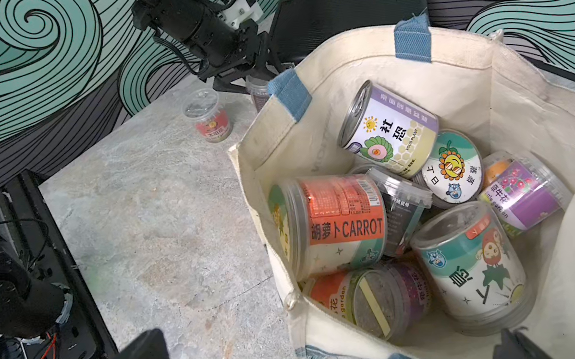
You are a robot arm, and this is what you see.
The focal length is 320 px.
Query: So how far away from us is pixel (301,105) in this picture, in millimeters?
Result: approx. 303 mm
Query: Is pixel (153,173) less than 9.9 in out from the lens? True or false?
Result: false
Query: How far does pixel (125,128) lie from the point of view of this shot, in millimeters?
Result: approx. 674 mm
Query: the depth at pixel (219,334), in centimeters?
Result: approx. 42.0 cm
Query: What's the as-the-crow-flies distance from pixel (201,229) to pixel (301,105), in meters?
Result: approx. 0.279 m
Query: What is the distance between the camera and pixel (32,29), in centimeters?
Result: approx. 58.6 cm
